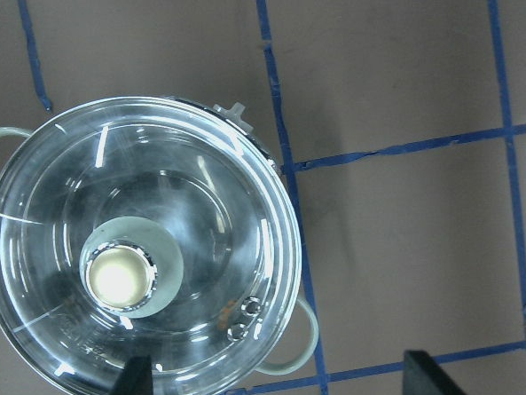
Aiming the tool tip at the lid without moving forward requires 8.0 cm to the left and 3.4 cm up.
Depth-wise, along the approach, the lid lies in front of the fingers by 11.3 cm.
